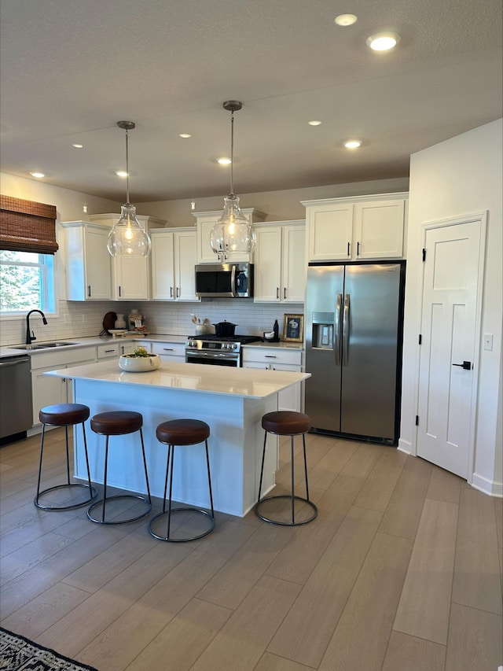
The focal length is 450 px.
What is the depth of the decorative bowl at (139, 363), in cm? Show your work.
Opposite edges: (118, 363), (160, 363)
Real size ≈ 32.2 cm
Size in the image = 160 - 118 = 42 px
Distance from the camera = focal length × real size / size in the image = 450 × 32.2 / 42 = 345.0 cm
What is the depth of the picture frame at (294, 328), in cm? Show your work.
Opposite edges: (292, 313), (292, 342)
Real size ≈ 35.2 cm
Size in the image = 342 - 313 = 29 px
Distance from the camera = focal length × real size / size in the image = 450 × 35.2 / 29 = 546.2 cm
